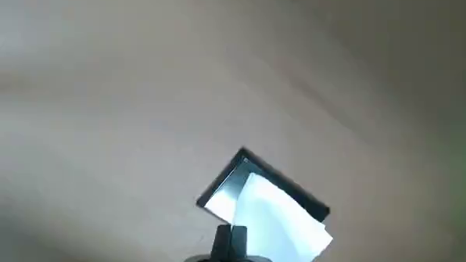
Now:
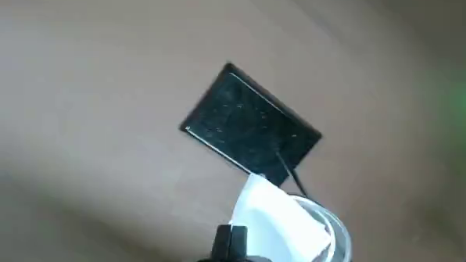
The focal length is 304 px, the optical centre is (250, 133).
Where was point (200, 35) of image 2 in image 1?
[215, 124]
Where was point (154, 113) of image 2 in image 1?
[173, 190]
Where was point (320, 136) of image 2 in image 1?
[328, 210]
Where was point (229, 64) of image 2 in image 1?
[243, 148]
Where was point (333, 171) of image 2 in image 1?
[340, 239]
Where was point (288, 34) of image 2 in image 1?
[300, 121]
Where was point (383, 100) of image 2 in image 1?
[392, 177]
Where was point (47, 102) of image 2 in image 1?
[77, 182]
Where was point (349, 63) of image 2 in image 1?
[358, 145]
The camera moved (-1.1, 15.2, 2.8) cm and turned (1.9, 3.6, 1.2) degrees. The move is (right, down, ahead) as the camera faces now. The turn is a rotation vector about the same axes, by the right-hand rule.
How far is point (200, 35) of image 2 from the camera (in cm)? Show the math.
Match in image 1: (215, 124)
Lens distortion: small
Without the rotation = (215, 124) rotated by (-1.9, -3.6, -1.2) degrees = (195, 135)
Shift in y = 135 - 35 = 100 px
Pixels from centre = 135 - 133 = 2 px
Depth = (focal length · move down - pixels from centre · move ahead) / shift = (304 · 15.2 - 2 · 2.8) / 100 = (4620.8 - 5.6) / 100 = 4615.2 / 100 = 46.2 cm
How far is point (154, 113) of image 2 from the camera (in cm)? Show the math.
Match in image 1: (173, 190)
Lens distortion: small
Without the rotation = (173, 190) rotated by (-1.9, -3.6, -1.2) degrees = (153, 203)
Shift in y = 203 - 113 = 90 px
Pixels from centre = 203 - 133 = 70 px
Depth = (focal length · move down - pixels from centre · move ahead) / shift = (304 · 15.2 - 70 · 2.8) / 90 = (4620.8 - 196) / 90 = 4424.8 / 90 = 49.2 cm
